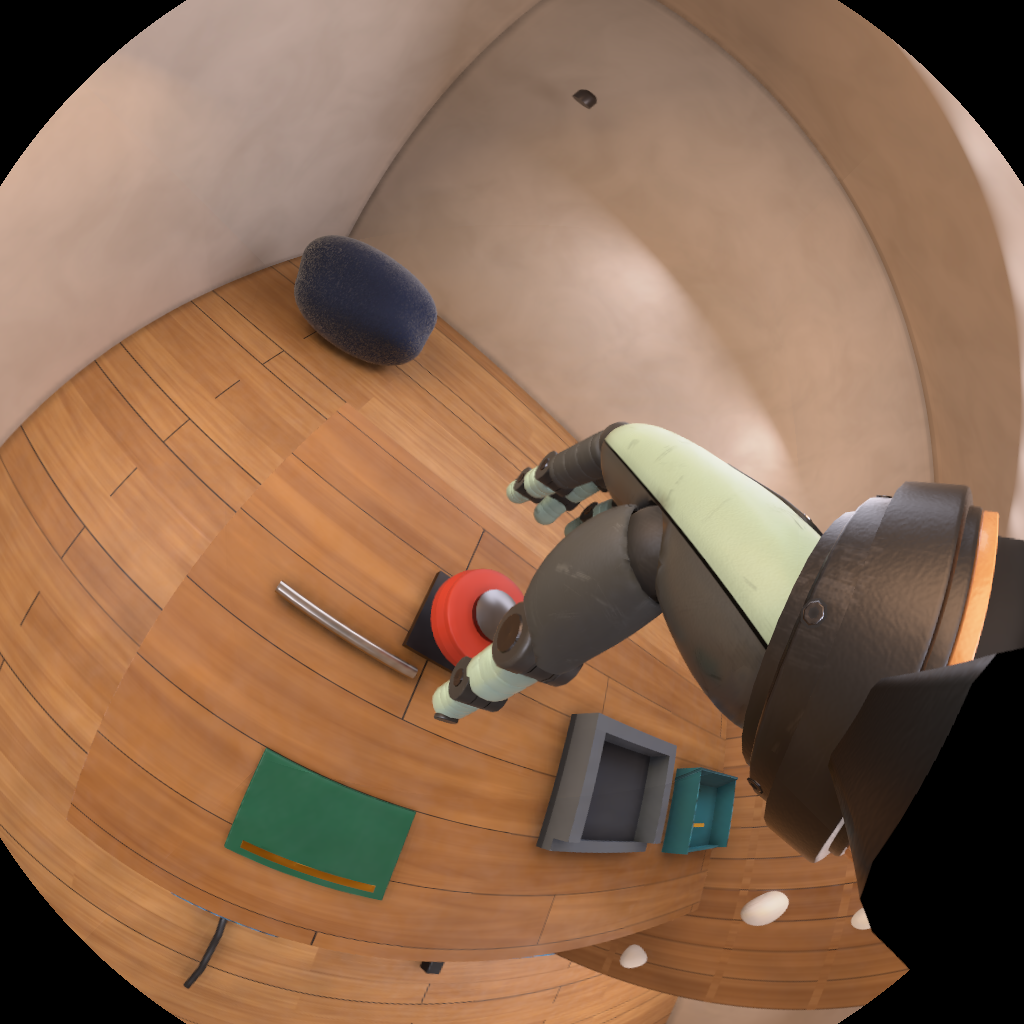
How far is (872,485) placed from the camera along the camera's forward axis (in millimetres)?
1783

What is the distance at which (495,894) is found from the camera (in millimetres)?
290

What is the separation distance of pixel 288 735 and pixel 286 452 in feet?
3.597

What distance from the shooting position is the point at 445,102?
101.5cm

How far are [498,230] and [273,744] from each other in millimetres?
2179

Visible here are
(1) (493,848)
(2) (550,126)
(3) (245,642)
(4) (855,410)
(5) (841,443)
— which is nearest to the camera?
(3) (245,642)

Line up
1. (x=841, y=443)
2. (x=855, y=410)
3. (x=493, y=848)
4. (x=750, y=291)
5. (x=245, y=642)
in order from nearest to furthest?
(x=245, y=642), (x=493, y=848), (x=750, y=291), (x=855, y=410), (x=841, y=443)

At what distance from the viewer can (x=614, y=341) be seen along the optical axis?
1.858 m

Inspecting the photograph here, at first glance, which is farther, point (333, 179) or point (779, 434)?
point (779, 434)

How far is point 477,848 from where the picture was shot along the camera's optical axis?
31.9cm

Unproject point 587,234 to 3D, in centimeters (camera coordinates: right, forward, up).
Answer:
(38.6, 146.7, 141.7)

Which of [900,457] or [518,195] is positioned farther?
[900,457]

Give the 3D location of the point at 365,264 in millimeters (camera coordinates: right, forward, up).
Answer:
(-585, 1147, 988)

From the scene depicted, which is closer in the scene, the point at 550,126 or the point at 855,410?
the point at 550,126

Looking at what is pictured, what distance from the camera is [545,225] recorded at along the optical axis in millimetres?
1485

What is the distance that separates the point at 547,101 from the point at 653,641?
308.6 cm

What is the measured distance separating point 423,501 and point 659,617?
2.143m

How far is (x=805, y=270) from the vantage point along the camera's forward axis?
1.165 m

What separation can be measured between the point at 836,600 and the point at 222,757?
0.427 m

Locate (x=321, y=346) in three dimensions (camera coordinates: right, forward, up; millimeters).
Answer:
(-849, 1364, 738)

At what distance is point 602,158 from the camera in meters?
1.141

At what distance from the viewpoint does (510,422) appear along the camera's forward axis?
6.584ft

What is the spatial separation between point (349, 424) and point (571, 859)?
0.736 m
